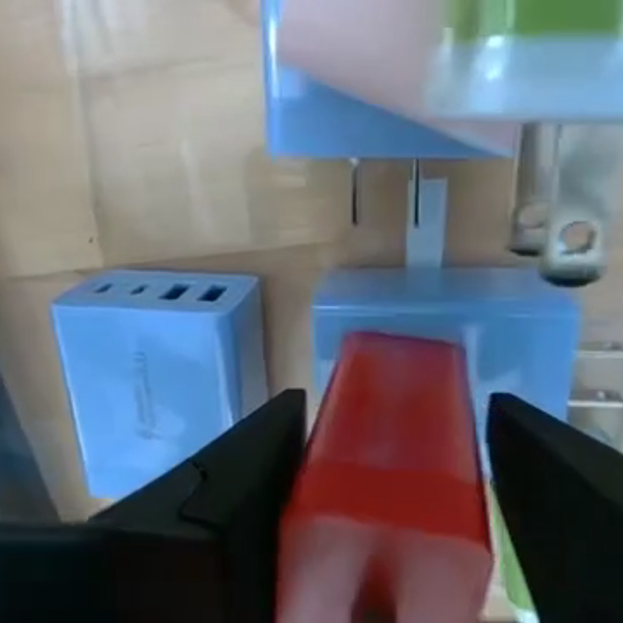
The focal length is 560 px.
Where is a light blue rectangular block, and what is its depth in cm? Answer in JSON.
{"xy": [158, 329], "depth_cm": 12.8}
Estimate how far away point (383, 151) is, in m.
0.106
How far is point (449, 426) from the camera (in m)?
0.091
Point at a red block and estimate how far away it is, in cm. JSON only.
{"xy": [385, 542], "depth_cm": 7.2}
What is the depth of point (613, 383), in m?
0.152
